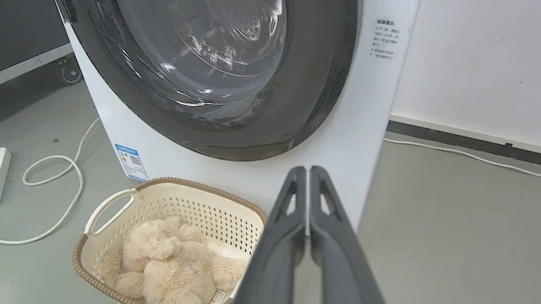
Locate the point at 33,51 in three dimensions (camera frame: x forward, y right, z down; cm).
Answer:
(115.4, -85.5, -36.6)

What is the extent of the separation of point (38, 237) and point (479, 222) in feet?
3.517

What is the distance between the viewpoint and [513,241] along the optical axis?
0.670m

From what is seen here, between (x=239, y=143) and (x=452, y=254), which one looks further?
(x=452, y=254)

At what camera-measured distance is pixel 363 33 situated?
373mm

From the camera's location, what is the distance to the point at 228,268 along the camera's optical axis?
0.572 metres

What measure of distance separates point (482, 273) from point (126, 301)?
0.697 metres

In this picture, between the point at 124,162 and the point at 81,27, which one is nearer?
the point at 81,27

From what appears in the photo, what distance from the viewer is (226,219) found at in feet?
2.100

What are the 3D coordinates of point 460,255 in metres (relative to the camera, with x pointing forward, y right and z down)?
(0.651, 0.440, 0.240)

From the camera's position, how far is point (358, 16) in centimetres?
33.1

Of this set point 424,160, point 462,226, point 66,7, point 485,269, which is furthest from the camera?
point 424,160

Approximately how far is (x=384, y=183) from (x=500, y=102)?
42.4 cm

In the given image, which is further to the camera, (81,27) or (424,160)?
(424,160)

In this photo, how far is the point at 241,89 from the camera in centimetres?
53.3

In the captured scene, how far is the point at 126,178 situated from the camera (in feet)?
2.893

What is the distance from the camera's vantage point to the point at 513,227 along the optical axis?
70.1 centimetres

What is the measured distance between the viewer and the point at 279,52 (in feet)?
1.557

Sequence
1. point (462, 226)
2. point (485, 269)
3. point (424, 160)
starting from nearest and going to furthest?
point (485, 269)
point (462, 226)
point (424, 160)

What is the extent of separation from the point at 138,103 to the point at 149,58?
0.274ft

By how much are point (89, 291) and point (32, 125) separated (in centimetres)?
79.1

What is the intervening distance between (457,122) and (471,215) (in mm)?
322

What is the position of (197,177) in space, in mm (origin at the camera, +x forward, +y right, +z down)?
(699, -163, 57)
